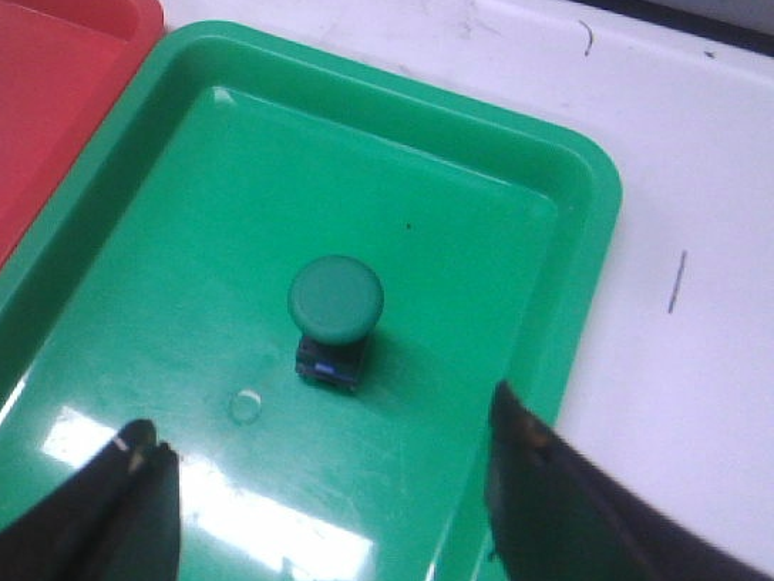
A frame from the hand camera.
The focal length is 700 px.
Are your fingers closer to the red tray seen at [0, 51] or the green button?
green button
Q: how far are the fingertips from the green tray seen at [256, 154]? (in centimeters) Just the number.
29.5
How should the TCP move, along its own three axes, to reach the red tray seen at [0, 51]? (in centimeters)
19.4 to the left, then 4.7 up, then 34.5 forward
